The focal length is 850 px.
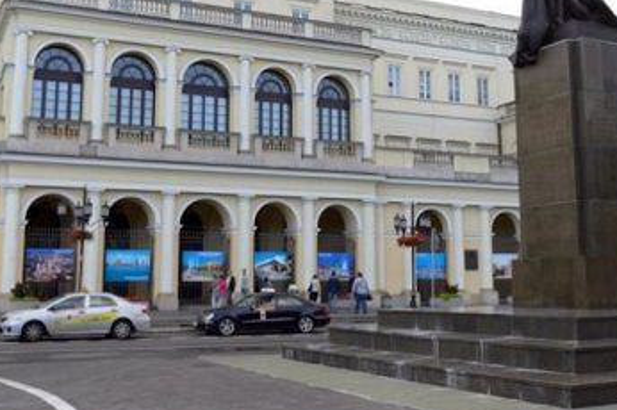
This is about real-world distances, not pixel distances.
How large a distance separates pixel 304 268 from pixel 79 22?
1454cm

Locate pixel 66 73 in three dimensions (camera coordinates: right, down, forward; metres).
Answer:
(-10.28, -5.61, 36.54)

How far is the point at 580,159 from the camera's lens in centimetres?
1262

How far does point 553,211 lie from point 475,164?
33.1 meters

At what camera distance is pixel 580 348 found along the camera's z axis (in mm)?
10725

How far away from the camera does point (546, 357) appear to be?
11.2 m

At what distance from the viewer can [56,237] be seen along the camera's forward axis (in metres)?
36.3

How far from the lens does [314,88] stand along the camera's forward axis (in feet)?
134

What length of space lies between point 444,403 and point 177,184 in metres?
27.4

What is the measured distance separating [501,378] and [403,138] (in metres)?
42.3

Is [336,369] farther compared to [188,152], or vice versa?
[188,152]

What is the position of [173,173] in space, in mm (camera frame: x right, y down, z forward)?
(-5760, -1369, 36911)

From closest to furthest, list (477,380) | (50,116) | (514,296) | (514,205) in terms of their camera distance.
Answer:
(477,380), (514,296), (50,116), (514,205)

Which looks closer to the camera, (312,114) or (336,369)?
(336,369)

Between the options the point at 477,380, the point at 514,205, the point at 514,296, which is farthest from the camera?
the point at 514,205

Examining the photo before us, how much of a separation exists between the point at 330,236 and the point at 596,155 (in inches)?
1135

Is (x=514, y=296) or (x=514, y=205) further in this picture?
(x=514, y=205)

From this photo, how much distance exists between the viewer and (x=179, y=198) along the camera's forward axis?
3717cm

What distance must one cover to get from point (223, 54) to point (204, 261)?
31.1 feet

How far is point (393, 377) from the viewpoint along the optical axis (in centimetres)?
1384

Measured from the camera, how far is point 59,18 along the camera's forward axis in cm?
3574

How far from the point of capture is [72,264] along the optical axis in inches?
1400

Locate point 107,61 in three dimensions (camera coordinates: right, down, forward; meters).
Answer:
(-8.61, -6.20, 36.74)
